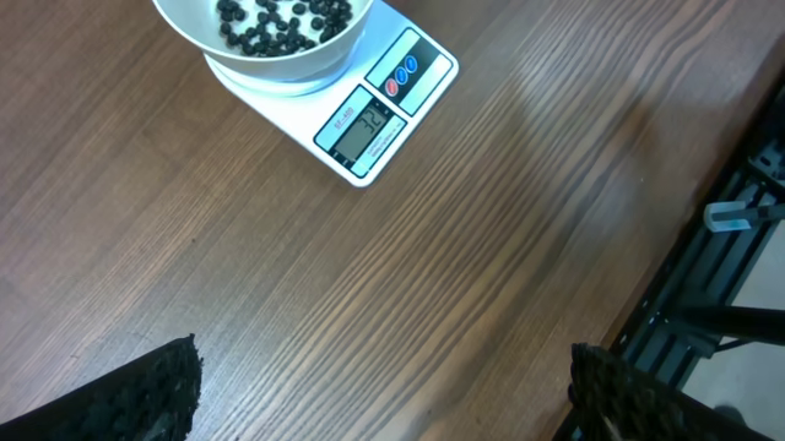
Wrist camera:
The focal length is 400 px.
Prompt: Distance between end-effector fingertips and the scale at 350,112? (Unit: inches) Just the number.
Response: 11.2

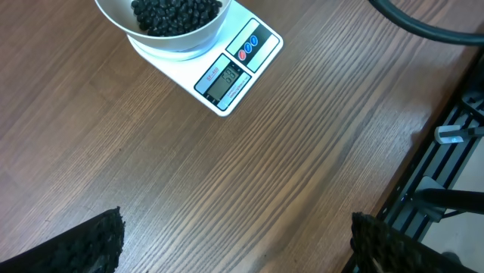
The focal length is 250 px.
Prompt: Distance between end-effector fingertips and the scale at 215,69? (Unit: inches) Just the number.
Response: 11.1

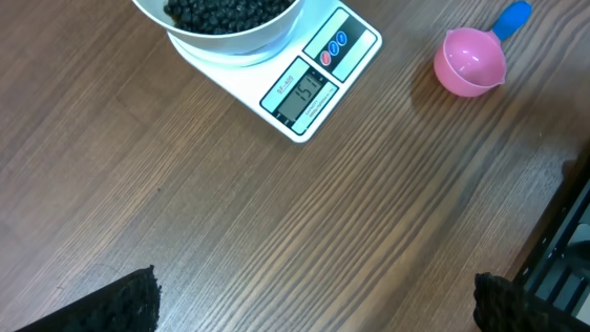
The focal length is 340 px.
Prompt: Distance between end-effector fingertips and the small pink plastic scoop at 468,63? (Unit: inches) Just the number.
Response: 14.0

